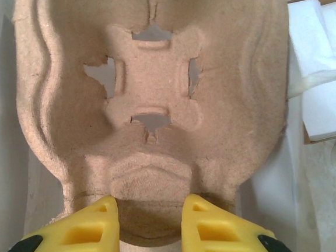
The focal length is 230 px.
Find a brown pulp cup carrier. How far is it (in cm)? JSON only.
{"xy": [149, 97], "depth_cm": 12.9}
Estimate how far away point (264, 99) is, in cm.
8.7
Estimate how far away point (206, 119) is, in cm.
11.3
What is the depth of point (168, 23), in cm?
11.7
